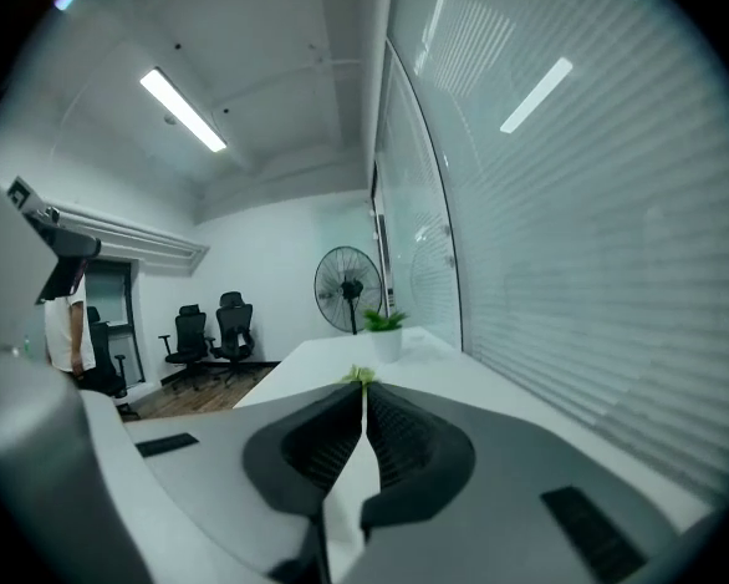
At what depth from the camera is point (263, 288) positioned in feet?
8.49

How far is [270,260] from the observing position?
2.58 metres

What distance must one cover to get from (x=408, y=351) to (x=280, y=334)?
2467 mm

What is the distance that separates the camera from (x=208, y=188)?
2600mm

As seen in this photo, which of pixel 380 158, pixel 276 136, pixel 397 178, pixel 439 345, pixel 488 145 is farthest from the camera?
pixel 276 136

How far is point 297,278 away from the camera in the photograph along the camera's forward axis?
2584mm

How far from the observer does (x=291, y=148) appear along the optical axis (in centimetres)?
253.8

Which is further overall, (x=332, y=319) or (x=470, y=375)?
(x=332, y=319)

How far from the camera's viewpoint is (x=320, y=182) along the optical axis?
259.6 centimetres

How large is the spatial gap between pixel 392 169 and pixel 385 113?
47.1 centimetres

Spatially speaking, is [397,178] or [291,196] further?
[291,196]

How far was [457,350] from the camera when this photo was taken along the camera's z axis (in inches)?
21.17

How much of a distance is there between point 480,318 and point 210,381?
3.24m

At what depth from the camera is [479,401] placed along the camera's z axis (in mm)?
284

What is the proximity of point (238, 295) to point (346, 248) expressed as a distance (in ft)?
5.44

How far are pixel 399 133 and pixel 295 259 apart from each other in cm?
214.3

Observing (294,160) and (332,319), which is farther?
(294,160)

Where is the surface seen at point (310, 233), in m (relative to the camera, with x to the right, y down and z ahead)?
(-0.781, -0.838, 2.578)

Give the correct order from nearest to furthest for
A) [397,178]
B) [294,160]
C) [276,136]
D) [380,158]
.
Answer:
1. [397,178]
2. [380,158]
3. [276,136]
4. [294,160]

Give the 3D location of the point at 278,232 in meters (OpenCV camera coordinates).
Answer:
(-1.287, -0.881, 2.581)

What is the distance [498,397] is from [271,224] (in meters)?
3.08

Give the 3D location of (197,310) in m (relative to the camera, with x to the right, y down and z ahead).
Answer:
(-2.594, 0.297, 2.362)

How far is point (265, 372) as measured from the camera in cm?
242.6
